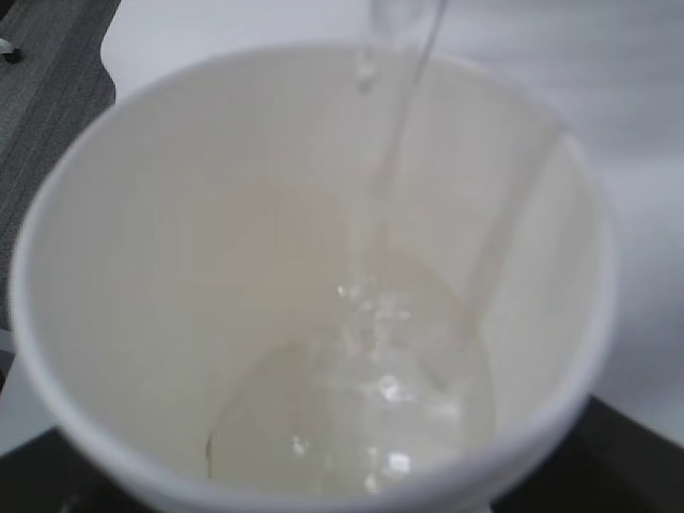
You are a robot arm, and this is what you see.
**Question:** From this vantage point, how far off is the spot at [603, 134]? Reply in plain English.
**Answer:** The estimated depth of the spot at [603, 134] from the camera is 23.6cm.

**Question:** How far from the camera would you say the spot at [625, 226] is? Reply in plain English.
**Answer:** The spot at [625, 226] lies at roughly 20.5cm from the camera.

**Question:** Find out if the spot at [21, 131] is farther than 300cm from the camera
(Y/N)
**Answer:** N

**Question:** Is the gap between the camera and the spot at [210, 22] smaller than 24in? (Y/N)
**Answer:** Y

